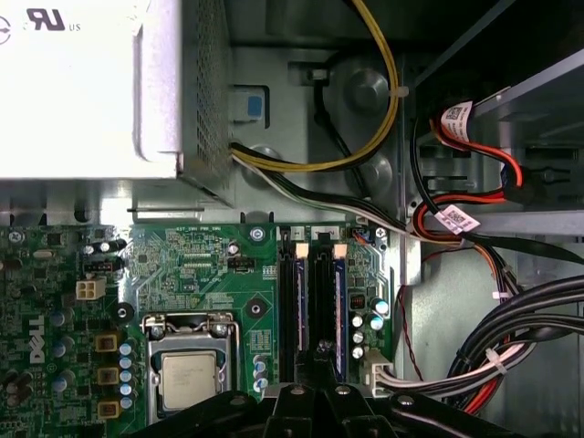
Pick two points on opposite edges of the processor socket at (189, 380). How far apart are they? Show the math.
Actual size ≈ 3.1 cm
Edge pixels: (159, 382), (216, 380)
Size in pixels = √((216 - 159)² + (382 - 380)²) = 57 px
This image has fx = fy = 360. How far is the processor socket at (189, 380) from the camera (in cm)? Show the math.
Distance = focal length · actual size / size in pixels = 360 · 3.1 / 57 = 19.6 cm
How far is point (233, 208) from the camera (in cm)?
21.6
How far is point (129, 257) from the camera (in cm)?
20.3
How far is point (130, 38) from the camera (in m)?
0.066
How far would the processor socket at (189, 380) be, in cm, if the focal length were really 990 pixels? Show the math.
Distance = focal length · actual size / size in pixels = 990 · 3.1 / 57 = 53.8 cm
